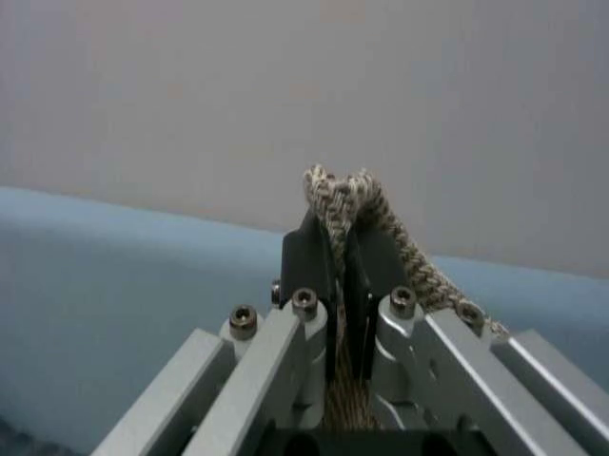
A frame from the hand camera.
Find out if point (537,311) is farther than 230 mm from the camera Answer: yep
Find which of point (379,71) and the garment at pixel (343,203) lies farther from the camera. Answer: point (379,71)
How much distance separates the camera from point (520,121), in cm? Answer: 46.4 cm
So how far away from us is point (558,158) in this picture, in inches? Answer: 18.3 in
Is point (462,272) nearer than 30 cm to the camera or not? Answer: nope
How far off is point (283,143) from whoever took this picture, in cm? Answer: 52.7 cm
